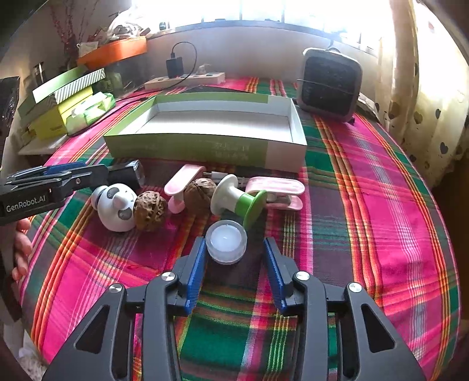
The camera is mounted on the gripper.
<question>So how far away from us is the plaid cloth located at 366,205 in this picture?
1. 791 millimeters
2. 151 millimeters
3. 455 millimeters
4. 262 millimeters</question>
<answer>2</answer>
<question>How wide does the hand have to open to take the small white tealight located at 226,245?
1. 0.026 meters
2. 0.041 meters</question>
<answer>1</answer>
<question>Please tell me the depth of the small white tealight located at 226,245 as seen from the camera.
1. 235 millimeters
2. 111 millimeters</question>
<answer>2</answer>
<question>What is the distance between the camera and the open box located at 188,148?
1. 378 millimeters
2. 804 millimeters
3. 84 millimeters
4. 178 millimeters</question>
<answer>4</answer>
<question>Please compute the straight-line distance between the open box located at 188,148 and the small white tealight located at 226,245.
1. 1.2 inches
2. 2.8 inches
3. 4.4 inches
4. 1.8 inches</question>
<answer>3</answer>
